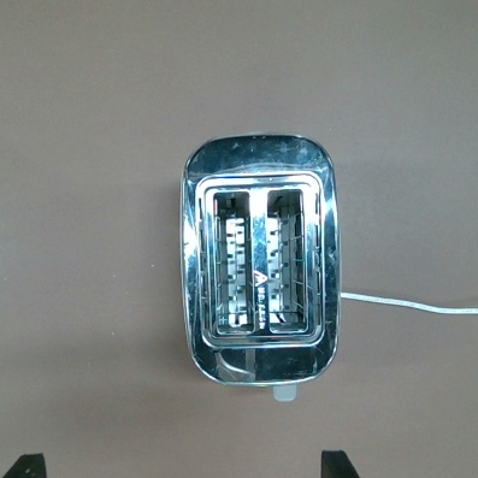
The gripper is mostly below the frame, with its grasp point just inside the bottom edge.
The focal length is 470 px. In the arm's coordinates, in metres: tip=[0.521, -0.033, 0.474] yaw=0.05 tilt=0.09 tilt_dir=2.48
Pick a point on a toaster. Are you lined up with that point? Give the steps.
Toaster: at (260, 277)
Spot straight below the gripper: (222, 333)
Error right in the picture ~ 0.038 m
Error up in the picture ~ 0.055 m
Picture right, in the arm's axes = (cos(yaw), sin(yaw)) = (cos(0.05), sin(0.05)) = (0.999, 0.050)
Picture up, in the arm's axes = (-sin(yaw), cos(yaw)) = (-0.050, 0.999)
Move = error right * picture right + error up * picture up = 0.038 * (0.999, 0.050) + 0.055 * (-0.050, 0.999) = (0.035, 0.057) m
New position = tip + move = (0.521, -0.033) + (0.035, 0.057) = (0.556, 0.024) m
Length of the move = sqrt(0.035**2 + 0.057**2) = 0.067 m
Lined up (within 0.02 m)? 0.067 >= 0.02, so no
